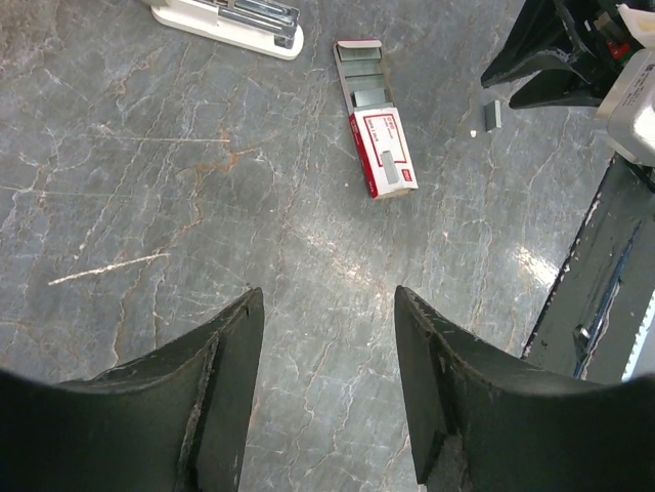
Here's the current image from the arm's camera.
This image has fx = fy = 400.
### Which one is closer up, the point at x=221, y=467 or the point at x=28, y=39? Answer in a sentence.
The closer one is the point at x=221, y=467.

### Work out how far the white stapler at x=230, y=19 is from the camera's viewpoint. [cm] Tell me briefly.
Roughly 27.5 cm.

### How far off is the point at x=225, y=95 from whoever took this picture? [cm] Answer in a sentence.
That's 28.6 cm.

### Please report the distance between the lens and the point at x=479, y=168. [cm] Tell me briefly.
Roughly 36.0 cm.

